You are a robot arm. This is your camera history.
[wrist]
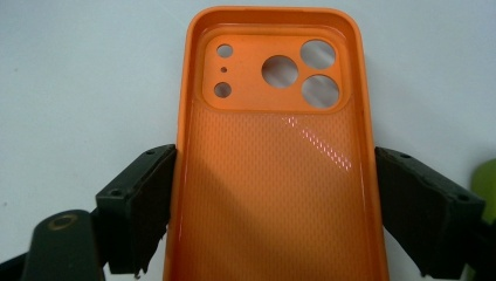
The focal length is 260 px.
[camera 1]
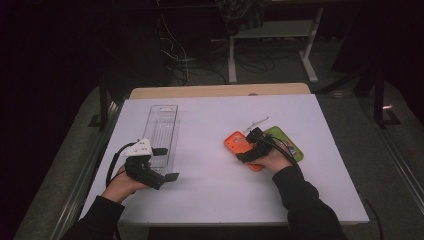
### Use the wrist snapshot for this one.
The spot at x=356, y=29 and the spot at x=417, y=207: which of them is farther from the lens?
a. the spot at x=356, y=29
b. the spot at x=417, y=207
a

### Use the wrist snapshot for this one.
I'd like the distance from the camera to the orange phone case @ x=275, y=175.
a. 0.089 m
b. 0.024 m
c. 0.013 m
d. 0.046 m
a

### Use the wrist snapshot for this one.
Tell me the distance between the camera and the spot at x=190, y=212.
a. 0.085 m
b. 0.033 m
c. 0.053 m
a

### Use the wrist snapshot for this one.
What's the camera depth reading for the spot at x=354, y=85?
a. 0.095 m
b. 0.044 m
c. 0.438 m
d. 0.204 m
a

